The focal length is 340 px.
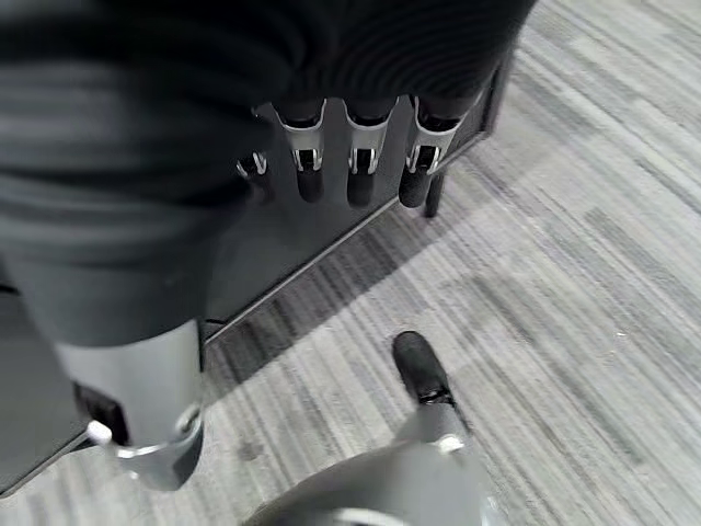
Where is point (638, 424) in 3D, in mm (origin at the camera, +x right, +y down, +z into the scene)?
(424, 203, 484)

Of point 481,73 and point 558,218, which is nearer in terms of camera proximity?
point 481,73

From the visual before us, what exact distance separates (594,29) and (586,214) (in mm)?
401

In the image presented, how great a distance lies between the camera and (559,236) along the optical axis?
22.68 inches

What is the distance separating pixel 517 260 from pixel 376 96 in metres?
0.580

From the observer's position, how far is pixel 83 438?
0.459 m

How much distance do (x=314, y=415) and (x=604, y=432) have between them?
1.400 feet

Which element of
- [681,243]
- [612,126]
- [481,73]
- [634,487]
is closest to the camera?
[481,73]

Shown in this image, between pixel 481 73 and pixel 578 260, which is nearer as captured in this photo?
pixel 481 73

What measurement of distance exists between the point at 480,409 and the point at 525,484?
112mm

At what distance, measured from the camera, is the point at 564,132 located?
2.043 ft

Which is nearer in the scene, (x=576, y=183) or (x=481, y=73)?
(x=481, y=73)

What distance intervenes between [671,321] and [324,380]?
533 mm

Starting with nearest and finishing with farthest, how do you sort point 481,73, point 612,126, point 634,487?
point 481,73 → point 634,487 → point 612,126

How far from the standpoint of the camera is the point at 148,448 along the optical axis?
8.8cm

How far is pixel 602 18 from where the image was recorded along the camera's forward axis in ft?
2.204

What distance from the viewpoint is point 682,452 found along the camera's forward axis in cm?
46.4

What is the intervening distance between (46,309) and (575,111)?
810 mm

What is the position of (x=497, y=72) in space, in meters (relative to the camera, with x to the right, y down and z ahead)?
(0.154, -0.196, 0.329)

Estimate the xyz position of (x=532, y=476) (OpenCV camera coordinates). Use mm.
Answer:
(282, 281, 497)

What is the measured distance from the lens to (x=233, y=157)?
67 mm

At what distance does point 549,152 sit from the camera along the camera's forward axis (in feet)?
2.031

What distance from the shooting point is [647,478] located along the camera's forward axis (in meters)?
0.466
